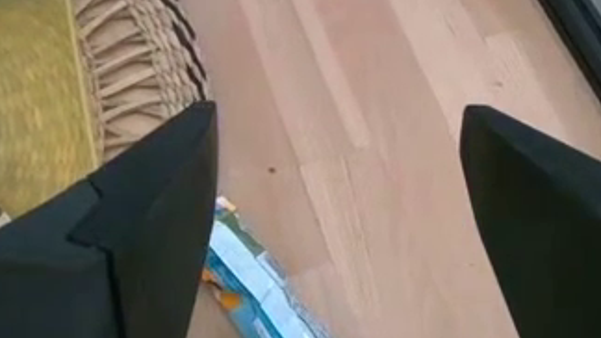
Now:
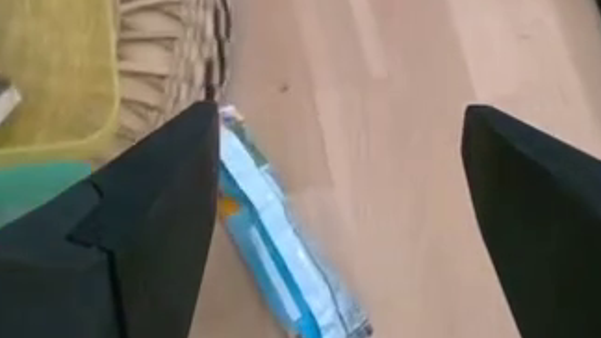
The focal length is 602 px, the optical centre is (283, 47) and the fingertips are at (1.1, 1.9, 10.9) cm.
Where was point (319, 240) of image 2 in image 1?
[324, 320]
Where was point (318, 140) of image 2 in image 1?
[310, 217]
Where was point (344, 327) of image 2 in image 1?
out of view
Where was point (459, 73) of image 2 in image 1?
[439, 129]
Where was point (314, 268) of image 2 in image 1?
out of view
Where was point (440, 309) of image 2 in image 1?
out of view
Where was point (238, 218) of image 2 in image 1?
[240, 311]
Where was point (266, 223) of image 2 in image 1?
[269, 313]
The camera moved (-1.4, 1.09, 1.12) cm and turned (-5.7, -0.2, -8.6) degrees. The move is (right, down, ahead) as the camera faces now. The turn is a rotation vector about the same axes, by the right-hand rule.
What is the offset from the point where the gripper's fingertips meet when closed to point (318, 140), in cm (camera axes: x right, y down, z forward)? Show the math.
Same point in image 1: (310, 217)
Lens distortion: small
With the camera's turn undone = (310, 217) rotated by (5.7, 0.2, 8.6) degrees = (291, 156)
Disparity in x = 291 - 318 = -27 px
Pixels from centre = 291 - 283 = 8 px
Depth = (focal length * move right - pixels from centre * move ahead) / disparity = (602 * (-1.4) - 8 * 1.12) / (-27) = (-842.8 - 8.96) / (-27) = -851.76 / (-27) = 31.5 cm
Right of the camera = (x - centre x) * depth / focal length = (318 - 283) * 31.5 / 602 = 1.8 cm
Down from the camera = (y - centre y) * depth / focal length = (140 - 47) * 31.5 / 602 = 4.9 cm
From the fingertips = (right, down, depth) - fingertips = (1.8, 4.9, 31.5) - (1.1, 1.9, 10.9) = (0.7, 3.0, 20.6) cm
Between the fingers? no
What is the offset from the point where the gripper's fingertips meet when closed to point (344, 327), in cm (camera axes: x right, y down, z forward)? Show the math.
Same point in image 1: out of view, so can't triangulate
Estimated depth ≈ 27.4 cm
Right of the camera = (x - centre x) * depth / focal length = (344 - 283) * 27.4 / 602 = 2.8 cm
Down from the camera = (y - centre y) * depth / focal length = (327 - 47) * 27.4 / 602 = 12.7 cm
From the fingertips = (right, down, depth) - fingertips = (2.8, 12.7, 27.4) - (1.1, 1.9, 10.9) = (1.7, 10.8, 16.5) cm
Between the fingers? no
